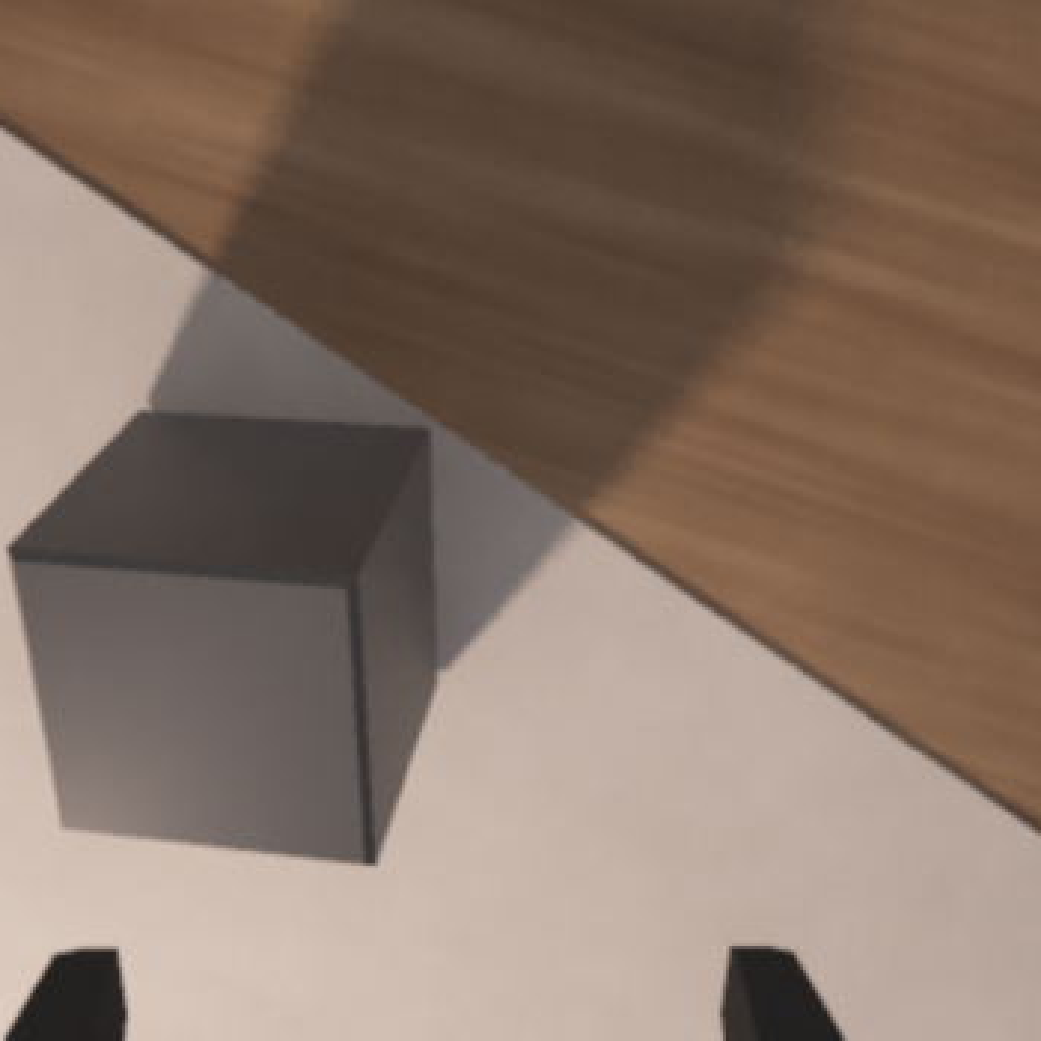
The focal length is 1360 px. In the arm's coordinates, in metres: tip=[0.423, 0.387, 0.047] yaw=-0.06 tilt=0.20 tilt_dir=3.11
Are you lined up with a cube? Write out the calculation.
Cube: pixel (236, 632)
Where the gripper would land: (561, 467)
Gap right in the image ~ -0.035 m
Gap up in the image ~ -0.004 m
Image right, in the arm's axes = (cos(yaw), sin(yaw)) = (cos(-0.06), sin(-0.06)) = (0.998, -0.060)
Image up, in the arm's axes = (-sin(yaw), cos(yaw)) = (0.060, 0.998)
Move = gap right * image right + gap up * image up = -0.035 * (0.998, -0.060) + (-0.004) * (0.060, 0.998) = (-0.035, -0.002) m
New position = tip + move = (0.423, 0.387) + (-0.035, -0.002) = (0.388, 0.385) m
Distance to move = sqrt((-0.035)**2 + (-0.002)**2) = 0.035 m
Lined up (within 0.02 m)? 0.035 >= 0.02, so no
